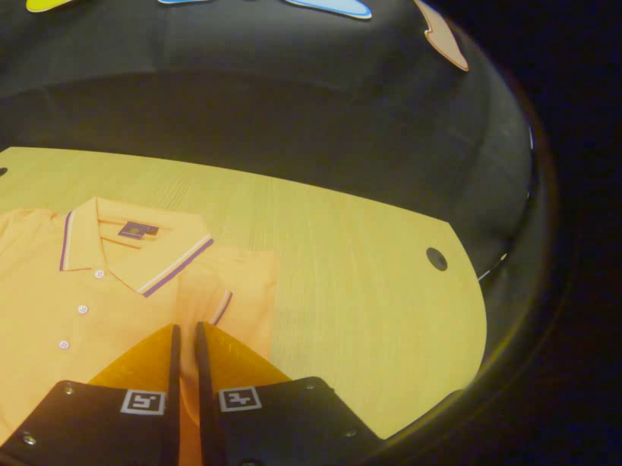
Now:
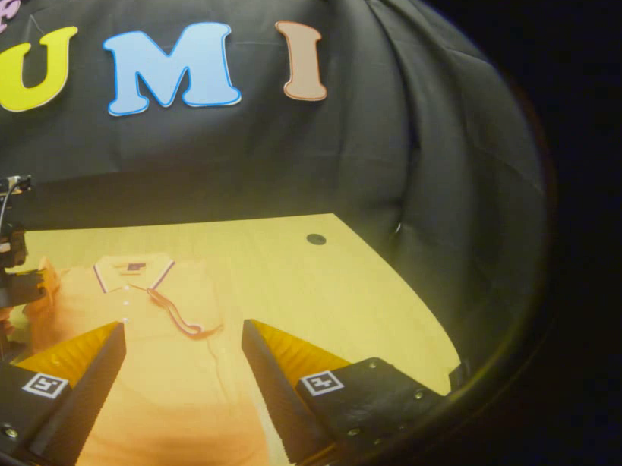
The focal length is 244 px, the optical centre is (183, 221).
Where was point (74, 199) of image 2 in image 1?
[91, 113]
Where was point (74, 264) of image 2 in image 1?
[47, 204]
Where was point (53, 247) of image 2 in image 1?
[40, 173]
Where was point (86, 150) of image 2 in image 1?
[118, 45]
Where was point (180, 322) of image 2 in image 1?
hidden
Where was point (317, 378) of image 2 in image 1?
on the gripper
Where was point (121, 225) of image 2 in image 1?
[150, 160]
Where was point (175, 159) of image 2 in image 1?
[258, 67]
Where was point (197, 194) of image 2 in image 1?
[283, 133]
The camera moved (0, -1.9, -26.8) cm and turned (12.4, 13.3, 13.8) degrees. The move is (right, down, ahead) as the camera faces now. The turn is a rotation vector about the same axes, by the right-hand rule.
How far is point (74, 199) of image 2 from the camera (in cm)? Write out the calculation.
In image 1: (91, 113)
Lens distortion: too large to triangulate
Estimated depth ≈ 65.5 cm
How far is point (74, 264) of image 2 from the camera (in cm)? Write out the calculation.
In image 1: (47, 204)
Lens distortion: too large to triangulate
Estimated depth ≈ 52.4 cm
